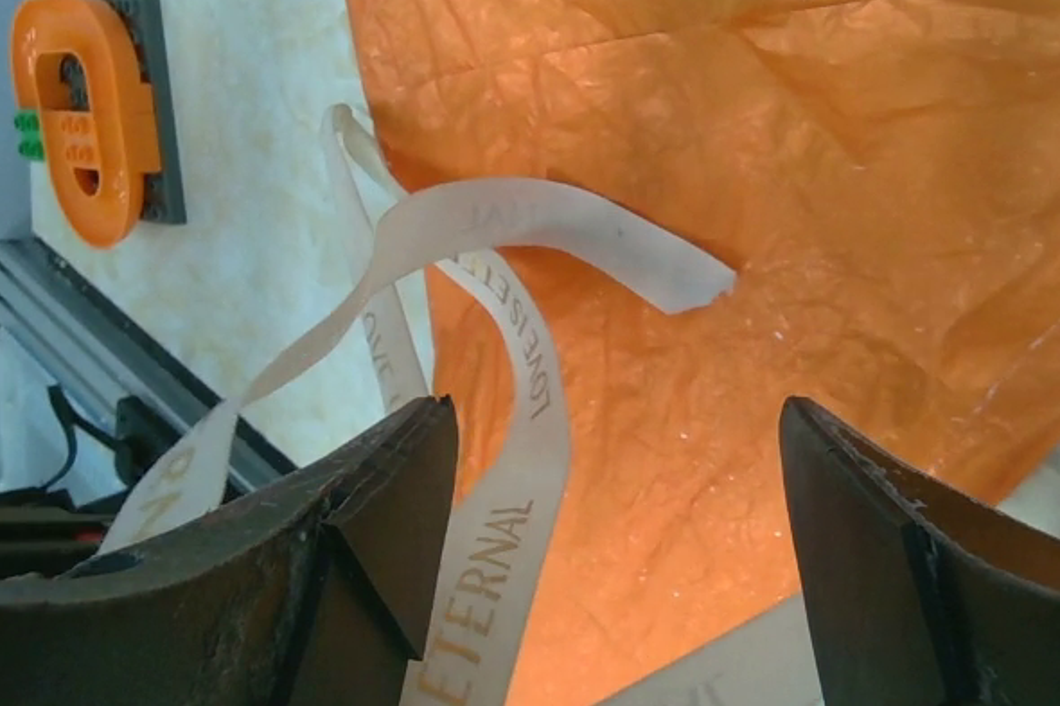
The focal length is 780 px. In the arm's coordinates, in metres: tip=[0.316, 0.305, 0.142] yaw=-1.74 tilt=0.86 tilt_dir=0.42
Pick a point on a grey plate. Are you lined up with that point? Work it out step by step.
Grey plate: at (169, 196)
Spot straight below the gripper: (798, 320)
Error right in the image ≈ -0.383 m
Error up in the image ≈ 0.026 m
Image right, in the arm's axes = (cos(yaw), sin(yaw)) = (cos(-1.74), sin(-1.74)) = (-0.168, -0.986)
Image up, in the arm's axes = (-sin(yaw), cos(yaw)) = (0.986, -0.168)
Move = error right × image right + error up × image up = -0.383 × (-0.168, -0.986) + 0.026 × (0.986, -0.168) = (0.090, 0.373) m
Goal = tip + move = (0.316, 0.305) + (0.090, 0.373) = (0.406, 0.678) m
Distance to move = √(0.090² + 0.373²) = 0.384 m
Lined up (within 0.02 m)? 0.384 ≥ 0.02, so no
